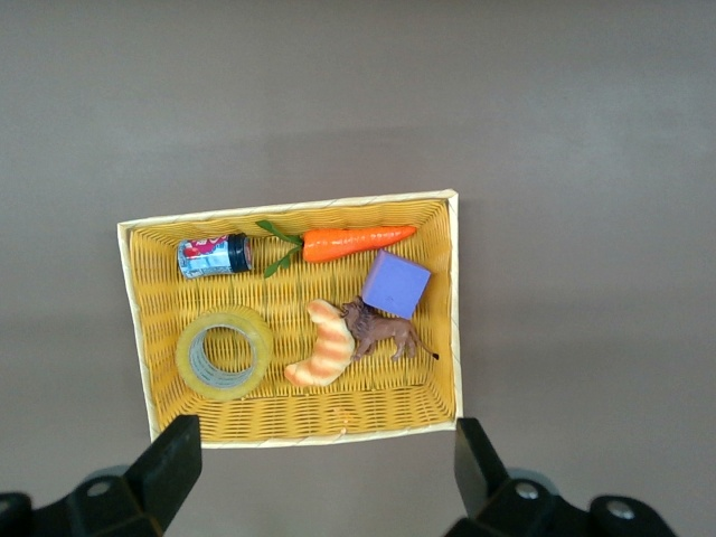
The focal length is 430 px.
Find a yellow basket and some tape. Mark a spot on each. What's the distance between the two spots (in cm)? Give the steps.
Yellow basket: pixel (384, 397), depth ≈ 57.0 cm
Tape: pixel (217, 385), depth ≈ 53.7 cm
Gap across the image ≈ 21.0 cm
Depth gap = 57.0 − 53.7 = 3.3 cm
Straight-line distance = √(gap across the image² + depth gap²) = √(21.0² + 3.3²) = 21.3 cm
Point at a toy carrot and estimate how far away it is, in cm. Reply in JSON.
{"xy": [324, 245], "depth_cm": 52.3}
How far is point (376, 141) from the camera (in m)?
0.543
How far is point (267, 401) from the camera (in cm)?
58.3
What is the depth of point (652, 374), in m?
0.585
